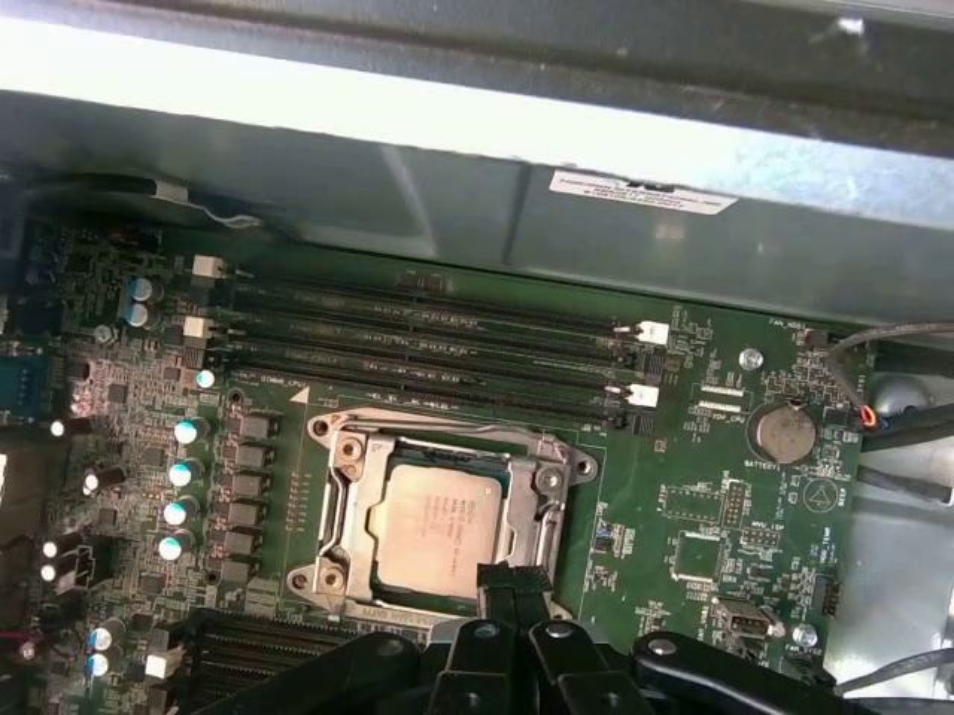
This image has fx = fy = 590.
### which direction does the coin cell battery need to be dragged to reach the metal-framed socket, right or left?
1: left
2: right
1

### Which horizontal direction does the coin cell battery take toward the cpu in this image, right or left?
1: left
2: right
1

### Is the coin cell battery under 0.01 m across?
1: No
2: Yes
1

